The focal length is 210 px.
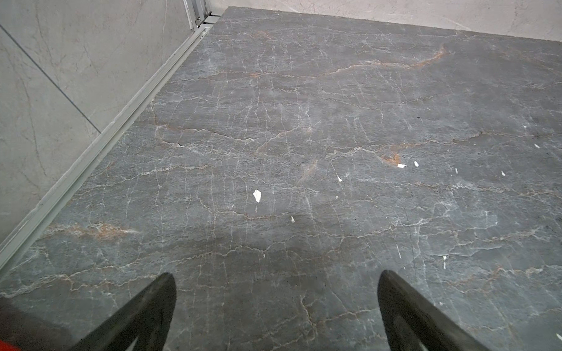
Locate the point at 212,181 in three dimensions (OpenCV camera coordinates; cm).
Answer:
(-5.8, 0.5, 17.6)

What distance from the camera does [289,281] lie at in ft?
0.453

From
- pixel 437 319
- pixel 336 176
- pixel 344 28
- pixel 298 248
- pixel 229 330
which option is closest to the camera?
pixel 437 319

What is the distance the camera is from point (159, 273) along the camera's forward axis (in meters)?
0.139

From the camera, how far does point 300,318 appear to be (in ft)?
0.418

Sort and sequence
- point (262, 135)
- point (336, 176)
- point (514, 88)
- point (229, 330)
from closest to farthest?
point (229, 330)
point (336, 176)
point (262, 135)
point (514, 88)

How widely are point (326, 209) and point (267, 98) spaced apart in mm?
136

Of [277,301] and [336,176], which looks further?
[336,176]

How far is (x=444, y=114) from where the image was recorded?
222mm

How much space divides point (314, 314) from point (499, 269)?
0.425ft

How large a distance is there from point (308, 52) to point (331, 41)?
4.5cm

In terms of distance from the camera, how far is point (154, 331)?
3.26 inches

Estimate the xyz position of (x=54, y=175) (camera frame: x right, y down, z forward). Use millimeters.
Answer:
(-247, 1, 221)

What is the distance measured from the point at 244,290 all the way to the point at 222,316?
0.059ft

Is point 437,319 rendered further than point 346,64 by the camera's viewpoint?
No

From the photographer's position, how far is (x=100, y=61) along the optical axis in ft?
0.818

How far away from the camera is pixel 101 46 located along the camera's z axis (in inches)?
9.75

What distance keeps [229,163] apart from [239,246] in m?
0.070

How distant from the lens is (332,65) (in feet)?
0.878

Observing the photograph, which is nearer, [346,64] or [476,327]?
[476,327]

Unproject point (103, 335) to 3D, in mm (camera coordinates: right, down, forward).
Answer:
(-53, 44, 61)

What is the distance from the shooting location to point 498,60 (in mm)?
280

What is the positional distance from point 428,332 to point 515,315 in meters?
0.119
